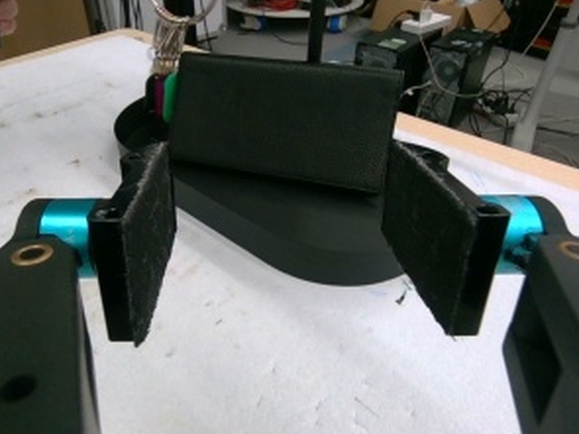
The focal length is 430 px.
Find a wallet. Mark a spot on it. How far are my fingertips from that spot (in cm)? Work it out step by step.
Where the fingertips would meet: at (278, 222), depth: about 11.2 cm
Wallet: at (283, 118), depth: about 34.3 cm
Forward = object depth - fingertip depth = 34.3 - 11.2 = 23.1 cm
Right of the fingertips: about 2.2 cm
Down from the fingertips: about -7.0 cm
Distance = sqrt(forward^2 + right^2 + down^2) = sqrt(23.1^2 + 2.2^2 + (-7.0)^2) = 24.2 cm
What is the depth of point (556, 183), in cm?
35.8
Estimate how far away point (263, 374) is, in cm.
22.0
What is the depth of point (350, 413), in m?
0.203
